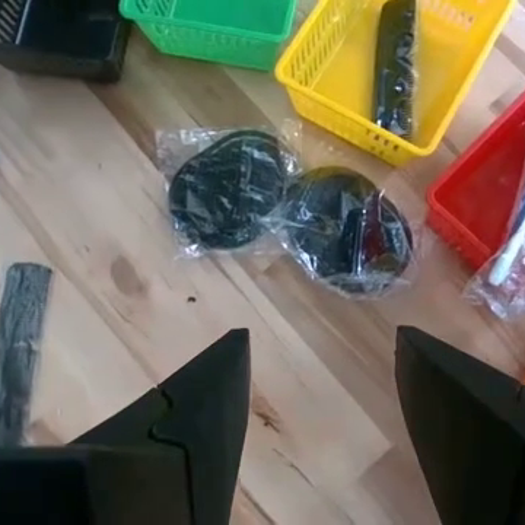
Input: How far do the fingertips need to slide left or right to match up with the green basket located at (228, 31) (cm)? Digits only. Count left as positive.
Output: +4.7
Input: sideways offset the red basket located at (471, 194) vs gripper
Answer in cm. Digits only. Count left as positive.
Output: -12.5
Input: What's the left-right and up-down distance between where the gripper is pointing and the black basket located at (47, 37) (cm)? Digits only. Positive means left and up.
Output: (+19.5, +9.2)
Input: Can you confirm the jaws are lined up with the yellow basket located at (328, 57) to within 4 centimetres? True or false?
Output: False
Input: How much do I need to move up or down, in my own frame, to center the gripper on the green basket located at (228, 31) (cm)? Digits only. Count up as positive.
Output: +8.9
